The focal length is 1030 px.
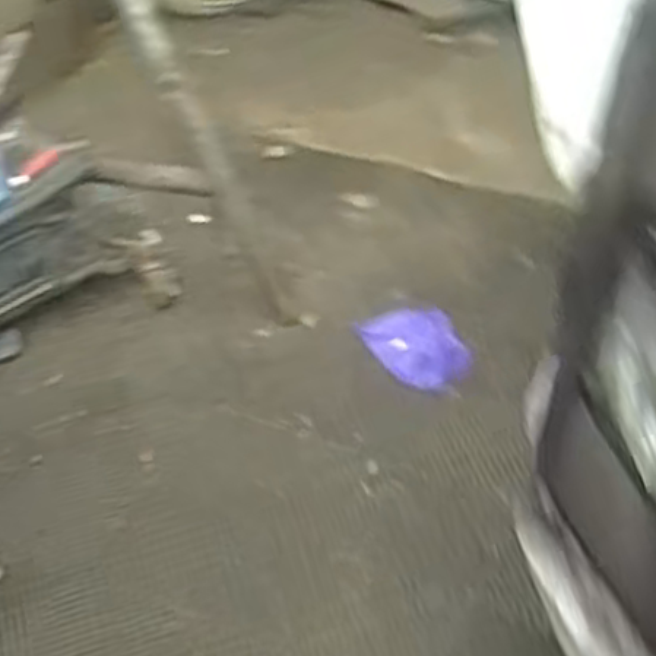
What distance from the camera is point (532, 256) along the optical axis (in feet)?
6.699

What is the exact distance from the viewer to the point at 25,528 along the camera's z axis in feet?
5.780

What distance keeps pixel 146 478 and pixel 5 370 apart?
0.391 meters

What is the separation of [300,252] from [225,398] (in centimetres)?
44.7

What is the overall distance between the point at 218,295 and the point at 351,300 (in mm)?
266

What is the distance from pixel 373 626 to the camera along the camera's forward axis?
5.004 ft

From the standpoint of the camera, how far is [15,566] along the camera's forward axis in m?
1.706

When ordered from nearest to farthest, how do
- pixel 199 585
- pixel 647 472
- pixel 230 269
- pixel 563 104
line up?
1. pixel 647 472
2. pixel 563 104
3. pixel 199 585
4. pixel 230 269

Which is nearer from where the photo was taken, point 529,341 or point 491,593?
point 491,593

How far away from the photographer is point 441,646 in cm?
147.9

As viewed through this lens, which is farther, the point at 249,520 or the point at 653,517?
the point at 249,520

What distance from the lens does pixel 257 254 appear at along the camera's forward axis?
2.099 m

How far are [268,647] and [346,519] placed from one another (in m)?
0.270

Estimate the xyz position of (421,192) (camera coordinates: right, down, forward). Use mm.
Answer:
(208, -293, 2310)

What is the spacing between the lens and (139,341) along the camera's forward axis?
2.047m

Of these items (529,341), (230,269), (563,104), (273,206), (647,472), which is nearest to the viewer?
(647,472)

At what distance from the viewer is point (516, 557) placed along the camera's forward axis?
60.98 inches

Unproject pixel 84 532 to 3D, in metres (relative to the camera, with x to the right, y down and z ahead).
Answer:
(-0.416, 0.351, 1.741)

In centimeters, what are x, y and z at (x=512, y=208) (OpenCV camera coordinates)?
(38.4, -24.4, 216.9)

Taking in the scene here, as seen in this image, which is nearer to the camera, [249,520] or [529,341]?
[249,520]

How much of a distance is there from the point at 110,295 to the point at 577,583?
49.98 inches

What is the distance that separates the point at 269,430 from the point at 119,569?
364 millimetres

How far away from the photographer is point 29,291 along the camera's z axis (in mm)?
1933
